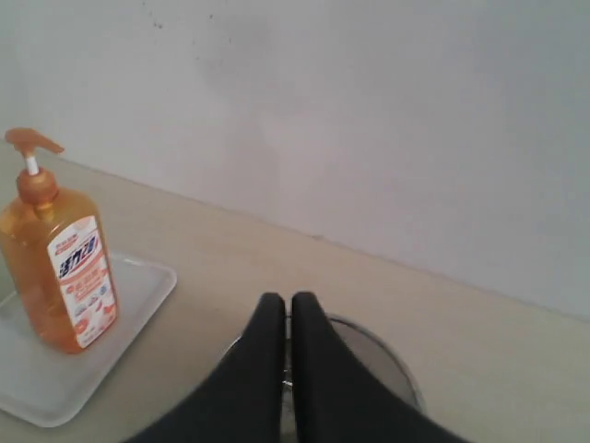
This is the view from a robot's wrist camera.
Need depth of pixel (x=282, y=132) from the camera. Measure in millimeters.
717 millimeters.
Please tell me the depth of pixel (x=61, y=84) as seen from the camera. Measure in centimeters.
86.3 centimeters.
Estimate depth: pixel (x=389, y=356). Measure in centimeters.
50.6 centimeters.
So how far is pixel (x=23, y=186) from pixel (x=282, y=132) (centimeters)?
37.2 centimeters.
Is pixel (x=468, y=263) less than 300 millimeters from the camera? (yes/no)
No.
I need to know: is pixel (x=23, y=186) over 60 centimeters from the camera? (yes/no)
No.
